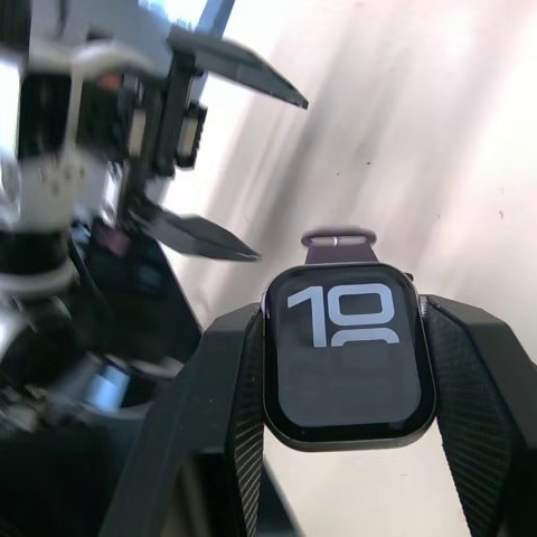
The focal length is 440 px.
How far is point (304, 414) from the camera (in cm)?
8.4
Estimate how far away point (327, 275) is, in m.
0.10
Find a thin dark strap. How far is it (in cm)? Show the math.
Pixel: (331, 245)
Edge pixels: (306, 246), (374, 243)
Span in pixels = √((374 − 306)² + (246 − 243)²) = 68 px
True span ≈ 2.0 cm
Depth = focal length × true span ÷ span in pixels = 440 × 2.0 ÷ 68 = 12.9 cm
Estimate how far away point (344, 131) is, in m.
0.27
